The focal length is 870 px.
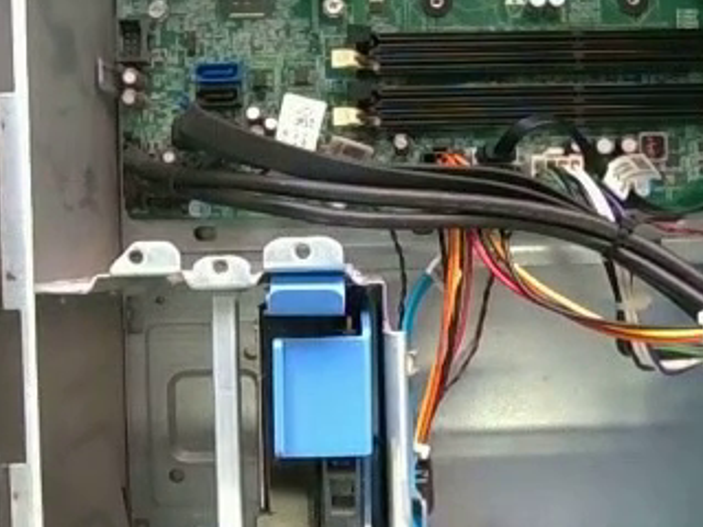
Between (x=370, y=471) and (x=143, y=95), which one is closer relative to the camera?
(x=370, y=471)

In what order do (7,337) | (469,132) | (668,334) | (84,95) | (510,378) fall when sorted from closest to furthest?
(7,337)
(668,334)
(84,95)
(469,132)
(510,378)

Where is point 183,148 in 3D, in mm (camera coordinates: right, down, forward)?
(-61, -42, 319)

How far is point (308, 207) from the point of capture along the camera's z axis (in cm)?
25.7

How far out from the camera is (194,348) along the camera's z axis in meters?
0.345

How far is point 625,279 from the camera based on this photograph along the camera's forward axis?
27.7cm

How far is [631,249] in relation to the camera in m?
0.265

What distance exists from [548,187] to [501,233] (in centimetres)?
2.1

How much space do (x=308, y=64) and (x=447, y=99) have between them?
0.054 metres

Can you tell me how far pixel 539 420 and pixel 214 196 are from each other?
0.165 meters

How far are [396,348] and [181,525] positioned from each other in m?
0.184

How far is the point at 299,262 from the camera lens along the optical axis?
0.188 metres

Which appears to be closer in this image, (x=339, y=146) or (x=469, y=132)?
(x=339, y=146)

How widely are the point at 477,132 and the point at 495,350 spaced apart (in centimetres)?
8.7

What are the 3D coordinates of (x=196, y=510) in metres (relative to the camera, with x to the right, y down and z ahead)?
(-0.061, 0.098, 0.344)

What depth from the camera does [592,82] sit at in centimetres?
32.5

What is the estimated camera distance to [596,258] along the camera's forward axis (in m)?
0.343

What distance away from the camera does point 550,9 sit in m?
0.326

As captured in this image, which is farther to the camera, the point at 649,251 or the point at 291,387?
the point at 649,251

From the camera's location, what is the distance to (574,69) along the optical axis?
1.062 ft

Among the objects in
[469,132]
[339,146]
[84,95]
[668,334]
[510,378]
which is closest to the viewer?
[668,334]

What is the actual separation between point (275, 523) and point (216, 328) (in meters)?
0.046

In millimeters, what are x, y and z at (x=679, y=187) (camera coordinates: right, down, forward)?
(126, -29, 328)
